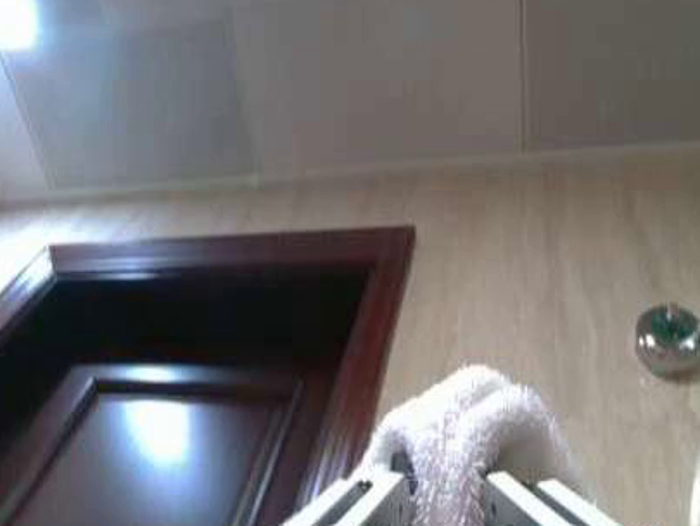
sensor-to-surface at (40,334) distance - 126 cm
sensor-to-surface at (431,288) distance - 99 cm
sensor-to-surface at (484,163) distance - 126 cm
sensor-to-surface at (163,230) distance - 137 cm
sensor-to-surface at (158,2) distance - 132 cm
